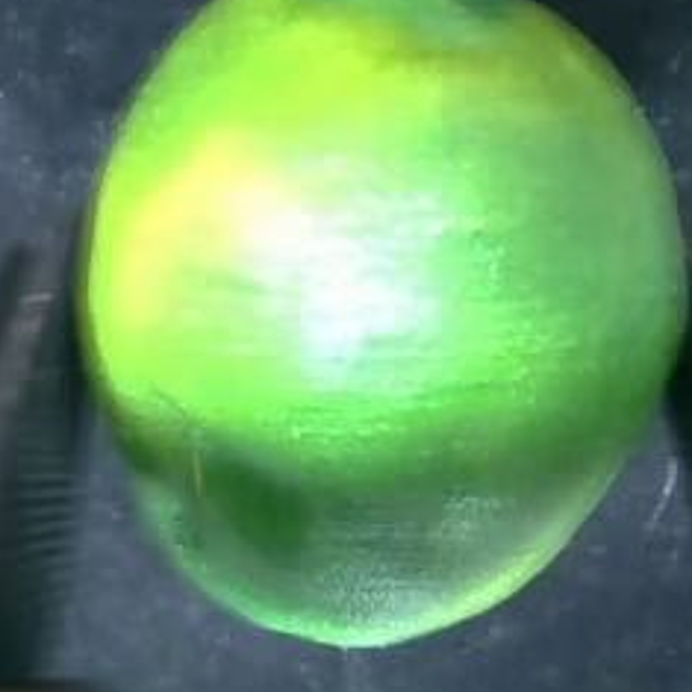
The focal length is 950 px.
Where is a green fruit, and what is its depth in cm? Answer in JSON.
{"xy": [381, 310], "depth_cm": 7.7}
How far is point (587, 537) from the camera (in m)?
0.17
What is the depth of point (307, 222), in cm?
7.7
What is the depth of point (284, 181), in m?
0.08
